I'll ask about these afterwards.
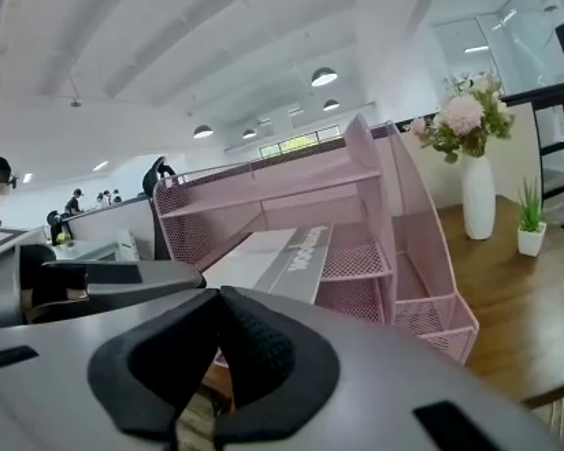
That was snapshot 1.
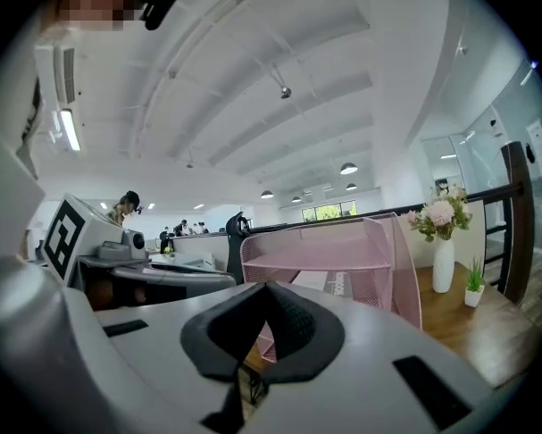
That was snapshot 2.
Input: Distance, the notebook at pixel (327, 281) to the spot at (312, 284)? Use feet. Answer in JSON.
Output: {"value_ft": 0.1}
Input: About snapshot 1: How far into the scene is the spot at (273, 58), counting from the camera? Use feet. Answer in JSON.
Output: {"value_ft": 12.1}
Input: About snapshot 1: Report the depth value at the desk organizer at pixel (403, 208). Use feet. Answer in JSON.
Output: {"value_ft": 1.4}
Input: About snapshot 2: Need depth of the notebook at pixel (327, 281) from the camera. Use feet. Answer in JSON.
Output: {"value_ft": 0.9}
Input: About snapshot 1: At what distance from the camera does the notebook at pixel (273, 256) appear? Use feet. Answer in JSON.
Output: {"value_ft": 0.8}
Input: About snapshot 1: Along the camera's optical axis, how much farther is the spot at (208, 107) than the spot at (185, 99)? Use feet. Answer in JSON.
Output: {"value_ft": 2.2}
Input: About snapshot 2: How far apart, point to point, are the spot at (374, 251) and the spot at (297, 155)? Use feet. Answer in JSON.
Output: {"value_ft": 16.4}
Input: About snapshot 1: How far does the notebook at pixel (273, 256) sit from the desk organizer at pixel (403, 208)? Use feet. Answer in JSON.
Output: {"value_ft": 1.1}
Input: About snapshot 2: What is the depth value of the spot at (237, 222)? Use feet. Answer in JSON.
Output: {"value_ft": 2.9}
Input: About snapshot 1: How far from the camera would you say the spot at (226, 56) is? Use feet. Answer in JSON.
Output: {"value_ft": 10.6}
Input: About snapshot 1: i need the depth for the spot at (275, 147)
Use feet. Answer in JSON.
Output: {"value_ft": 19.2}
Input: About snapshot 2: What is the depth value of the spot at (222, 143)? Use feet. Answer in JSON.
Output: {"value_ft": 12.0}
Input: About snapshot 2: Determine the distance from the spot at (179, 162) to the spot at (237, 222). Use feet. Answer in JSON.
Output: {"value_ft": 14.6}
